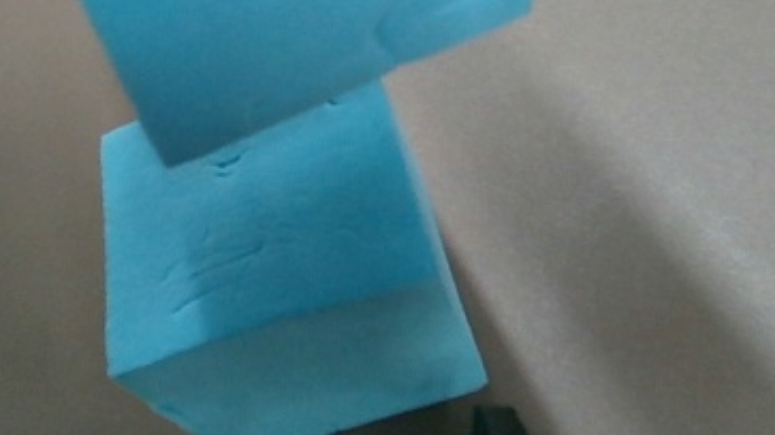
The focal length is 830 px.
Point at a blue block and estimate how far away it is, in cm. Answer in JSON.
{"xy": [282, 310], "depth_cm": 14.9}
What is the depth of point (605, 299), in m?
0.19
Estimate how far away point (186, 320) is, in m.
0.15
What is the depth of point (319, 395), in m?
0.17
